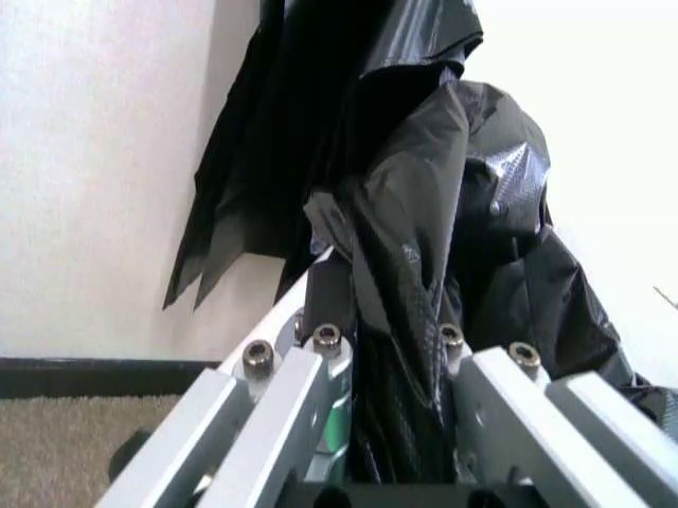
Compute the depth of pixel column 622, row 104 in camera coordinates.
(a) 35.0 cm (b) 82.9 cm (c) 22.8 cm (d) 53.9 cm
(d) 53.9 cm
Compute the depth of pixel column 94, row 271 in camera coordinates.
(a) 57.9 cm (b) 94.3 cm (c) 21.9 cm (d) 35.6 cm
(d) 35.6 cm
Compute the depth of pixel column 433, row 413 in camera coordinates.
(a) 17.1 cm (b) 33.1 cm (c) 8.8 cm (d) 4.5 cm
(c) 8.8 cm
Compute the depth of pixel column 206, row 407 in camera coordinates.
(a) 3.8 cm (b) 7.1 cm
(b) 7.1 cm
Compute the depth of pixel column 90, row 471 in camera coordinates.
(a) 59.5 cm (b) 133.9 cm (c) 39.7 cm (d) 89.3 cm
(c) 39.7 cm
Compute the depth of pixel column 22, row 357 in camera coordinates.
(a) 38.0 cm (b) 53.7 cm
(a) 38.0 cm
